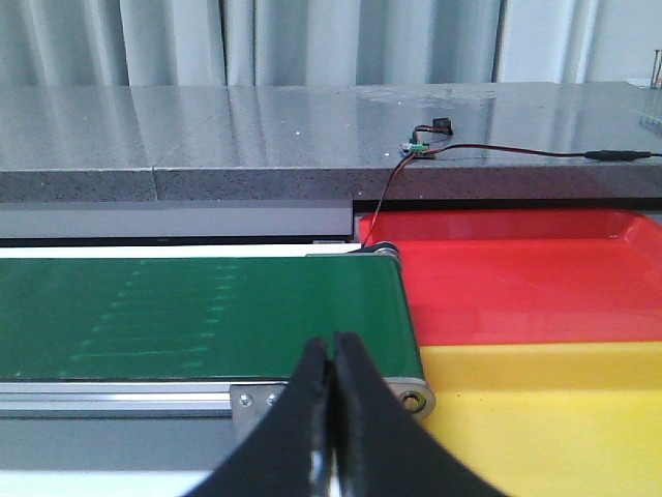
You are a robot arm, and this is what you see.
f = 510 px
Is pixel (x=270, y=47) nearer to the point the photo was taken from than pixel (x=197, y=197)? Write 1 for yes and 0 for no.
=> 0
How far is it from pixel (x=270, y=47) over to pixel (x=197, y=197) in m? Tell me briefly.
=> Straight-line distance, pixel (x=270, y=47) to pixel (x=197, y=197): 0.608 meters.
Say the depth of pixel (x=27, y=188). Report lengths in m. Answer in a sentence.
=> Relative to the camera, pixel (x=27, y=188) sits at a depth of 0.573 meters.
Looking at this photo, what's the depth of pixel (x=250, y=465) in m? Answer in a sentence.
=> The depth of pixel (x=250, y=465) is 0.067 meters.
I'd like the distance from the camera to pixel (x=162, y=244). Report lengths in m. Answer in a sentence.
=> Seen from the camera, pixel (x=162, y=244) lies at a depth of 0.620 meters.
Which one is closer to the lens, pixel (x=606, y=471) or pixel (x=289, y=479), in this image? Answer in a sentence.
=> Comparing how far pixel (x=606, y=471) and pixel (x=289, y=479) are from the camera, the nearer is pixel (x=289, y=479).
